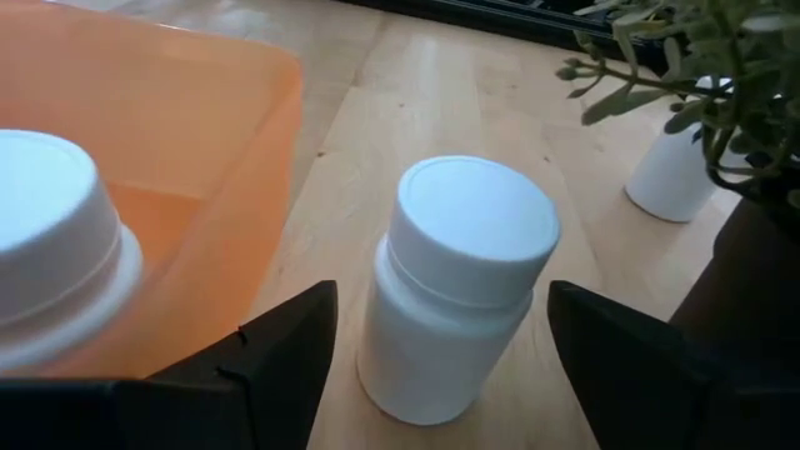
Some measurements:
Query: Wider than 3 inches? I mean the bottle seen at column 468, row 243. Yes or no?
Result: No
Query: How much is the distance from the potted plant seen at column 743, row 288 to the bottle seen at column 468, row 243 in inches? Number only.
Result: 2.9
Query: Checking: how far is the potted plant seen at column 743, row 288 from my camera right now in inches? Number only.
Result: 3.8
